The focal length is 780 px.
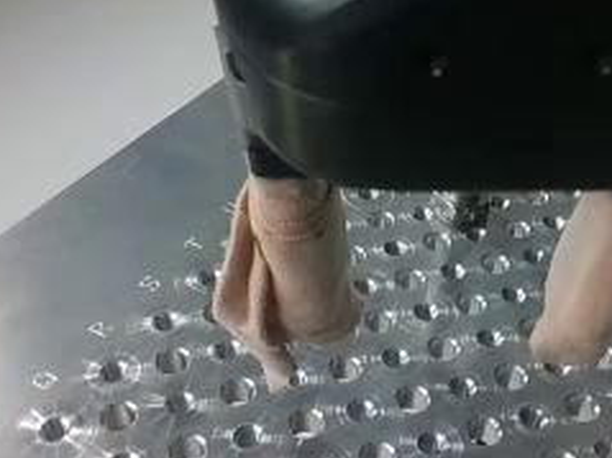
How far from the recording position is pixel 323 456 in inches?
7.38

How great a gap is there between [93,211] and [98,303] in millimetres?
41

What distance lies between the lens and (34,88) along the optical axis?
1.016ft

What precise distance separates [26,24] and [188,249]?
0.525 feet

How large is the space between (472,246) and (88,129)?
14.3 cm

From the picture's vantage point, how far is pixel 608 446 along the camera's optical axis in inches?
7.43

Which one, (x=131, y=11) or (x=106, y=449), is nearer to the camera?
(x=106, y=449)

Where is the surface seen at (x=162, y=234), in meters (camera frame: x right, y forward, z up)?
(-0.044, 0.247, -0.002)

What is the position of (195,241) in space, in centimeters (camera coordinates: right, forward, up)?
(-3.3, 24.5, -0.4)

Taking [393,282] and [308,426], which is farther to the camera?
[393,282]

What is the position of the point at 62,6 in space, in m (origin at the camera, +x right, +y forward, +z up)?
(-0.104, 0.361, 0.096)

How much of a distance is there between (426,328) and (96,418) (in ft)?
0.294

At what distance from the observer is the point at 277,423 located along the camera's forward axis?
19.5 cm

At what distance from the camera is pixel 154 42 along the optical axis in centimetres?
34.0

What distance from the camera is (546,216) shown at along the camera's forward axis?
25.7 centimetres

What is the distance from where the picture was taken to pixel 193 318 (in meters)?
0.221

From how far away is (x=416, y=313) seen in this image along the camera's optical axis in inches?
8.83

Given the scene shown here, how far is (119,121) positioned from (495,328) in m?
0.158

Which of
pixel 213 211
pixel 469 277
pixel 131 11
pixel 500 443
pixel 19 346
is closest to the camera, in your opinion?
pixel 500 443

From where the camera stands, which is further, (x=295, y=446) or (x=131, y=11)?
(x=131, y=11)

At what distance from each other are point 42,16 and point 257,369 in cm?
21.5

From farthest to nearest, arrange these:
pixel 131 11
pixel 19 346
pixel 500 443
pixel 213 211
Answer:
pixel 131 11
pixel 213 211
pixel 19 346
pixel 500 443

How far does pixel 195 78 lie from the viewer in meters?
0.320
